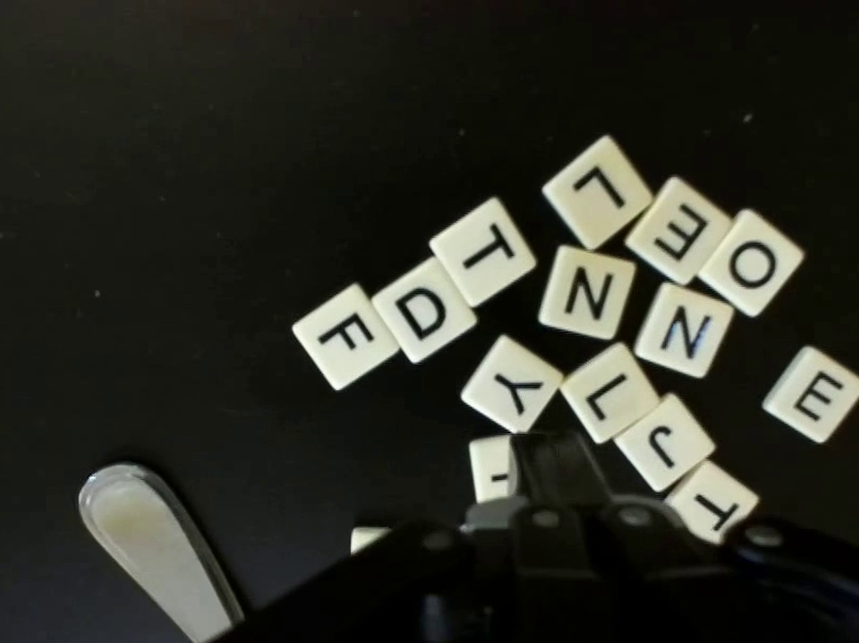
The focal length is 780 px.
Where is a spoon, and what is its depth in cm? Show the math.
Position in the image: (154, 550)
Opposite edges: (131, 577), (195, 523)
Apparent size = √((195 - 131)² + (577 - 523)²) = 84 px
True size ≈ 2.2 cm
Distance from the camera = focal length × true size / apparent size = 780 × 2.2 / 84 = 20.4 cm
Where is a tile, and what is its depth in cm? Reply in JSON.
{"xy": [487, 468], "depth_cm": 19.5}
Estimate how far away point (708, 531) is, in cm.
20.2
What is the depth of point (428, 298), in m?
0.183
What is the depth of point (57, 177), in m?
0.174
